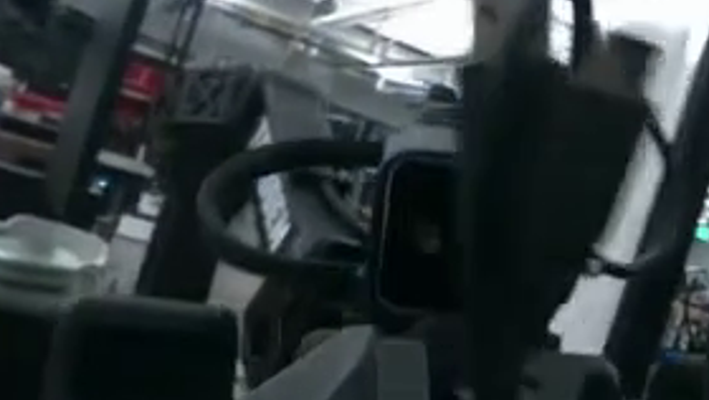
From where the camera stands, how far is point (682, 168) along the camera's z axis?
0.61 m

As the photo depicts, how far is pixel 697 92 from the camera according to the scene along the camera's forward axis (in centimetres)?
60.2

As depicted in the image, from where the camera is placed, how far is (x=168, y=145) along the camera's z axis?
0.53 metres

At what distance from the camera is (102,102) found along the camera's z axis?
39.99 inches

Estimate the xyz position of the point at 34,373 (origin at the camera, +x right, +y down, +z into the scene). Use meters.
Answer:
(-0.339, 0.188, 0.931)

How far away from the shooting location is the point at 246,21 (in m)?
4.73

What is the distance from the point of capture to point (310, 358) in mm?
95

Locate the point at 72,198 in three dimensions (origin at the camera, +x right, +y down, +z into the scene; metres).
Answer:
(-0.337, -0.001, 1.051)

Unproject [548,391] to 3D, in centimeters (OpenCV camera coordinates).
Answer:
(4.5, 4.4, 18.3)

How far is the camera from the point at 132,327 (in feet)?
0.66

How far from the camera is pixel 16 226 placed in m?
1.04

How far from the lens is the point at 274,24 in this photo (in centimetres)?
474.0
